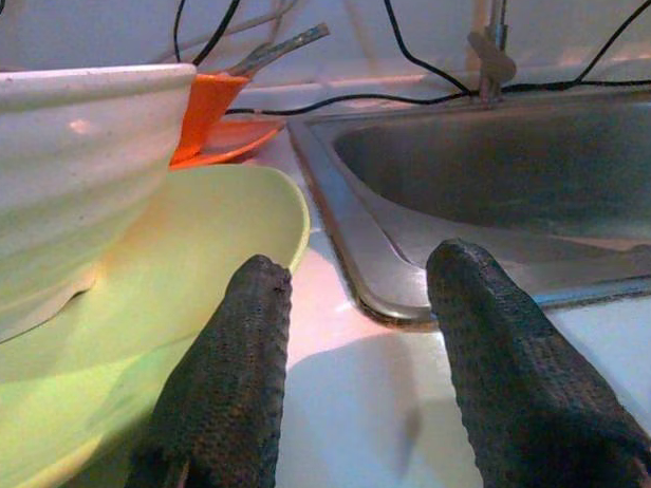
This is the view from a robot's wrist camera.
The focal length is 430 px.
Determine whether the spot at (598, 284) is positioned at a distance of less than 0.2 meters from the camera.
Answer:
Yes.
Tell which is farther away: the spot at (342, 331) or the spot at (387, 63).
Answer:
The spot at (387, 63).
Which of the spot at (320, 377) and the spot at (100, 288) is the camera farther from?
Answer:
The spot at (100, 288).
